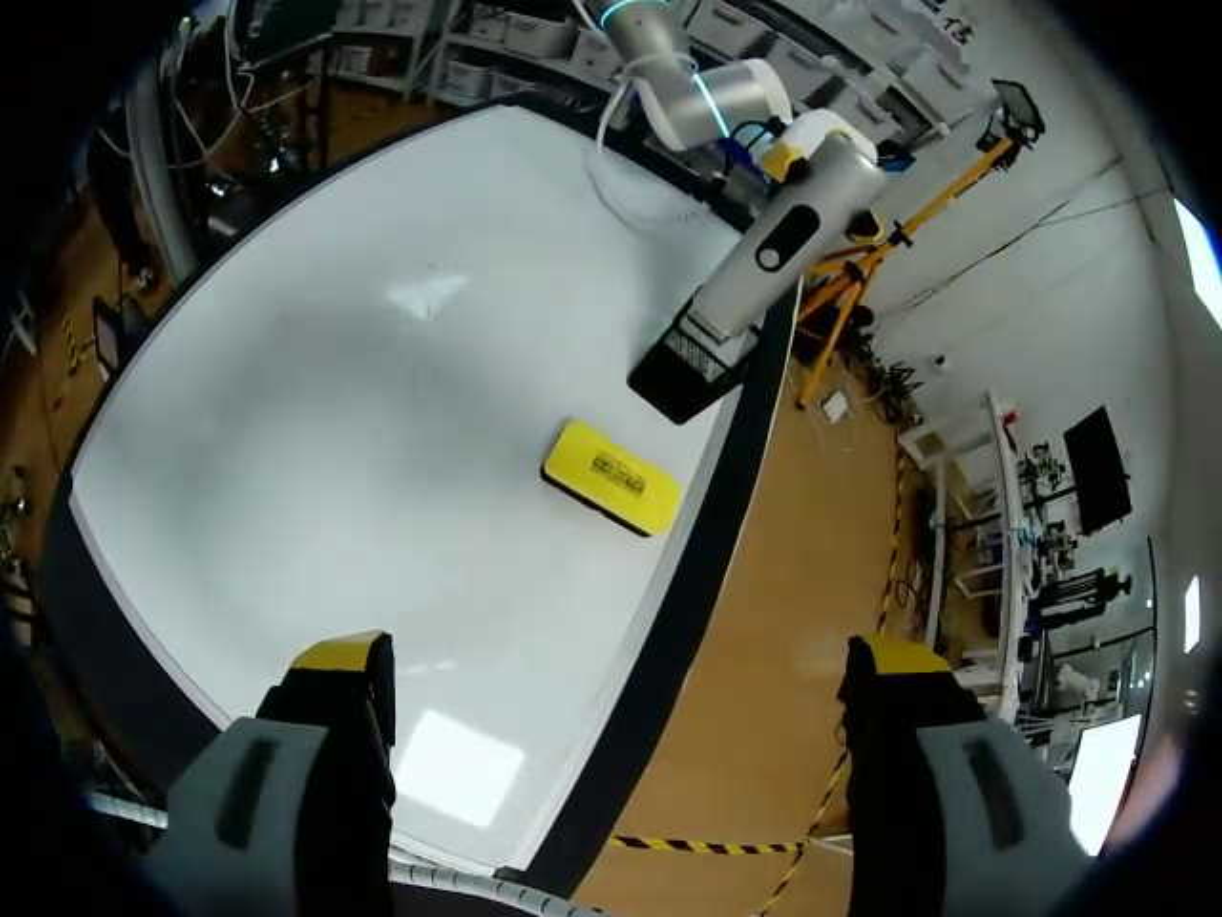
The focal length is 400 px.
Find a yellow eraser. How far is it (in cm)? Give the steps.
Position in the image: (587, 467)
Edge pixels: (555, 445), (673, 516)
Size in the image = √((673 − 555)² + (516 − 445)²) = 138 px
True size ≈ 10.9 cm
Distance from the camera = focal length × true size ÷ size in the image = 400 × 10.9 ÷ 138 = 31.6 cm
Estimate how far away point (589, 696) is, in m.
0.274
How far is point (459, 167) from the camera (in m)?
0.391
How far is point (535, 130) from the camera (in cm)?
48.0
